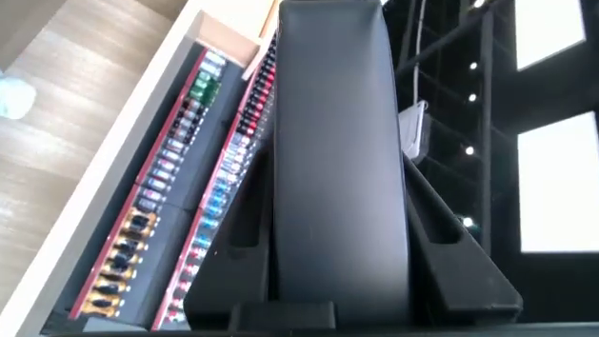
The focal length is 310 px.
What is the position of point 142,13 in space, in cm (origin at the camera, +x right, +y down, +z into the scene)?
(-38.0, -37.5, 74.6)

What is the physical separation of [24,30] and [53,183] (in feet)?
0.994

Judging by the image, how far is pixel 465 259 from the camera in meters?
0.072

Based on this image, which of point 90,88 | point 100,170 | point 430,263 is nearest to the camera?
point 430,263

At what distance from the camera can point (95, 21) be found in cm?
69.1

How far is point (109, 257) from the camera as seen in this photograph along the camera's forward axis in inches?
29.17

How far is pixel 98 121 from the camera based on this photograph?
642 mm

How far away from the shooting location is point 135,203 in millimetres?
754

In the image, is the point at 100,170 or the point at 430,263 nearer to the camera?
the point at 430,263

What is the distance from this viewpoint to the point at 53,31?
2.121 ft

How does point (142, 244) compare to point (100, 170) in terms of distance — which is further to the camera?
point (142, 244)

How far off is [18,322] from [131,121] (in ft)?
1.099

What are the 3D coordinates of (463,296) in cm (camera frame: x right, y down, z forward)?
(3.4, 2.6, 6.4)

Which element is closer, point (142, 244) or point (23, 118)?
point (23, 118)

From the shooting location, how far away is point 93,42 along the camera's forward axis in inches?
26.63

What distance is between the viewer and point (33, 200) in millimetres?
553

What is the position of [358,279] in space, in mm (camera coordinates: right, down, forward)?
(14, 26, 71)

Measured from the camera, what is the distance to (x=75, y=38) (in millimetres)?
662

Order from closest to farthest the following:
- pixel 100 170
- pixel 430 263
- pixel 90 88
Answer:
1. pixel 430 263
2. pixel 100 170
3. pixel 90 88

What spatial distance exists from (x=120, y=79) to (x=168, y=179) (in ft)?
0.846

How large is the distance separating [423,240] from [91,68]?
0.789m

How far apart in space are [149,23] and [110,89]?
20.2cm

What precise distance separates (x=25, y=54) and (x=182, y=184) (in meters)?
0.411
